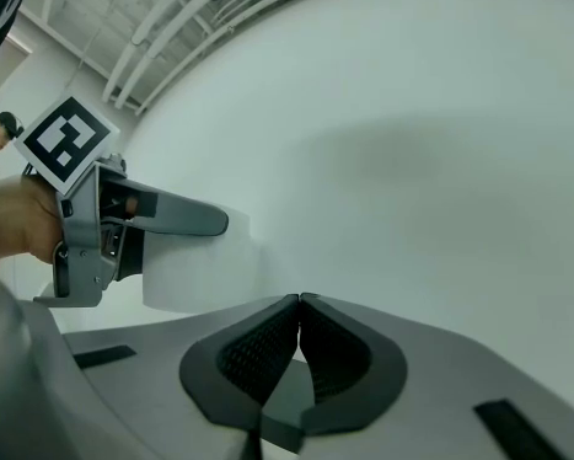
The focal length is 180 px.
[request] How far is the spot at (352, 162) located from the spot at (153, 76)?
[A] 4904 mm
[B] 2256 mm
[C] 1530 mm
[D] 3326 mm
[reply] [B] 2256 mm
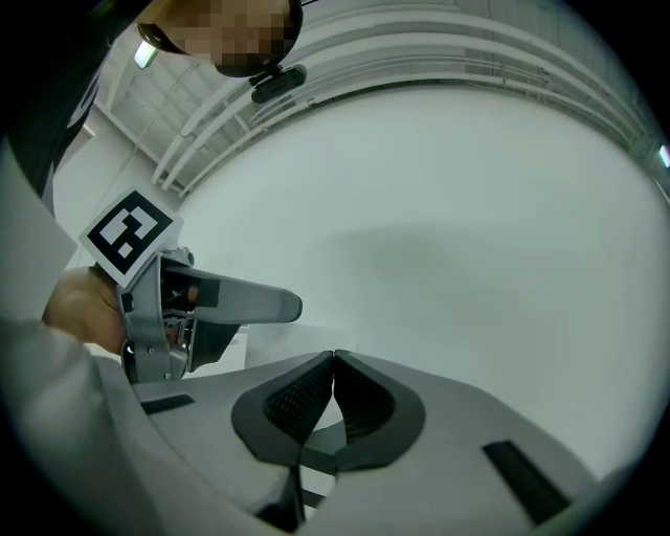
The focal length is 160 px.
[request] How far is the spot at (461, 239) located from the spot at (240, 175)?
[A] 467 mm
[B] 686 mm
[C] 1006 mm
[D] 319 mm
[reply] [C] 1006 mm
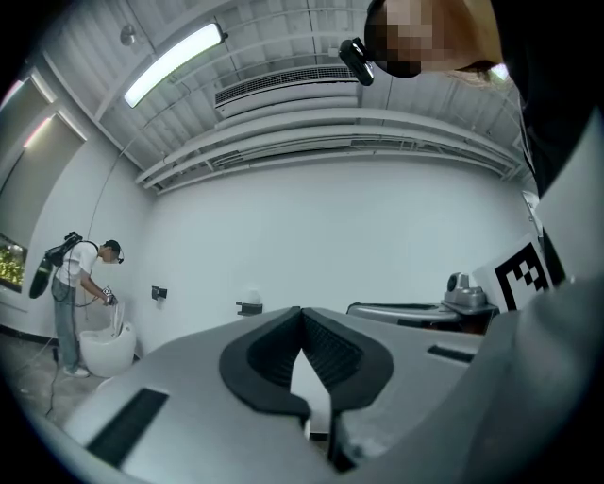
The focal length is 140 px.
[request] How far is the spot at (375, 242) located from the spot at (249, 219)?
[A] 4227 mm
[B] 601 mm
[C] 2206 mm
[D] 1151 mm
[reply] [D] 1151 mm
